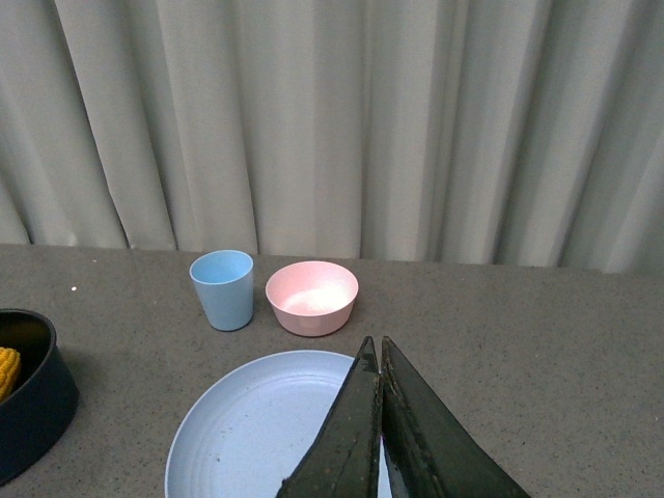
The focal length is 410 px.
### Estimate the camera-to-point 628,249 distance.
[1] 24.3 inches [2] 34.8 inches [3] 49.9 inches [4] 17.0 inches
1

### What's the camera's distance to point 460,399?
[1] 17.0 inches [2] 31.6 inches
1

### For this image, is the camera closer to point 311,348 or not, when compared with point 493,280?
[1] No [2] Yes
2

